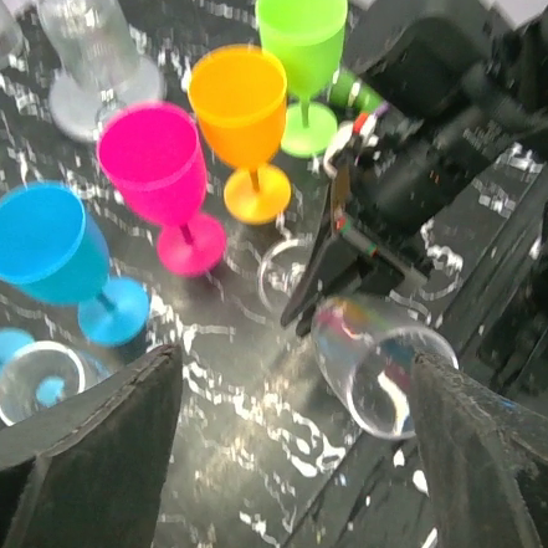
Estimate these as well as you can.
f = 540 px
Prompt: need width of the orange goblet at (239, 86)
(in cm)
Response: 6.8 cm

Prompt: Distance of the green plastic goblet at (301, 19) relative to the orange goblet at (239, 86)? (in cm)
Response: 8.6 cm

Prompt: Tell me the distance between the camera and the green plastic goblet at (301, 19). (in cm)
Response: 49.5 cm

